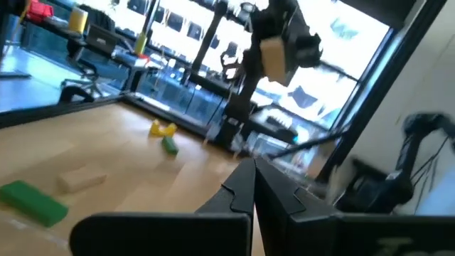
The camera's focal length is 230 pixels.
Would the hand remain short of the green block at (x=19, y=195) following a 7.2 centimetres forward move along its axis? Answer yes or no. Yes
The green block at (x=19, y=195) sideways from the fingers: how far? It comes to 26.3 centimetres left.
For the gripper to line up with the green block at (x=19, y=195), what vertical move in the gripper frame is needed? The green block at (x=19, y=195) is 11.1 centimetres down.
